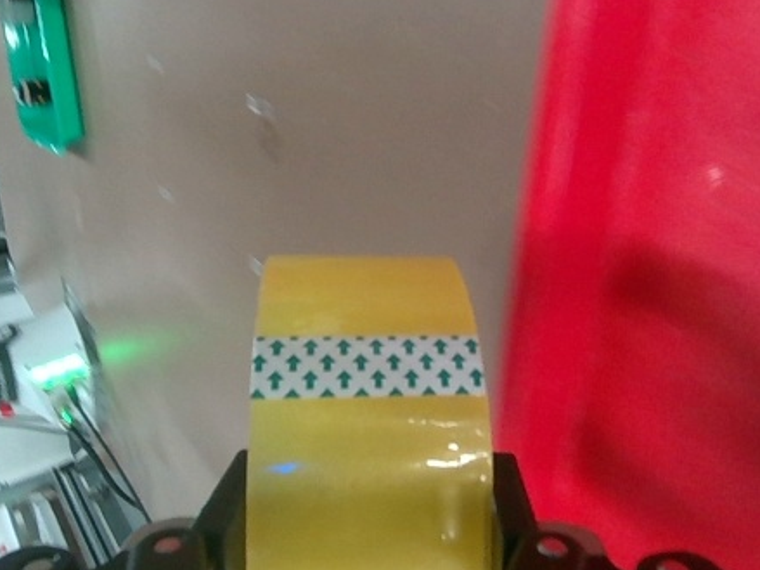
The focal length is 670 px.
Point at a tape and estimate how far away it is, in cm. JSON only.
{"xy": [369, 456], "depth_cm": 14.2}
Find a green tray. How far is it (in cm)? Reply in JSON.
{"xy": [52, 68], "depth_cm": 83.7}
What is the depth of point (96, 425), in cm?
118.4
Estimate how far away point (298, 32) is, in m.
0.41
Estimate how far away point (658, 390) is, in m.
0.26
